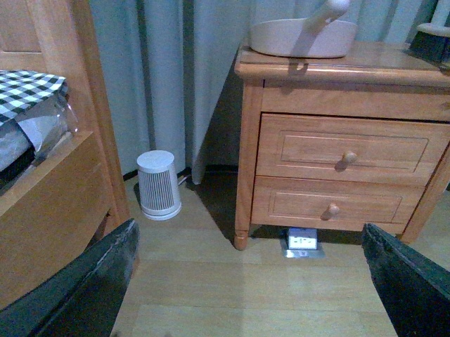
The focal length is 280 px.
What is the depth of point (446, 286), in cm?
7.0
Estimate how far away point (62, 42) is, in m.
0.421
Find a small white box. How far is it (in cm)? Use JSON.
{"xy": [302, 241], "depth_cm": 76.9}
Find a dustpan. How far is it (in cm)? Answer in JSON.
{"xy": [302, 36], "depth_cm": 52.3}
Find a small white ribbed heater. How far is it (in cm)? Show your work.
Pixel: (158, 184)
Edges: (155, 150), (162, 220)
Size in the image = sqrt((162 - 155)^2 + (220 - 150)^2) = 70 px
Real size ≈ 21.4 cm
Depth = focal length * real size / size in the image = 280 * 21.4 / 70 = 85.6 cm
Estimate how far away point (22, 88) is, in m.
0.400
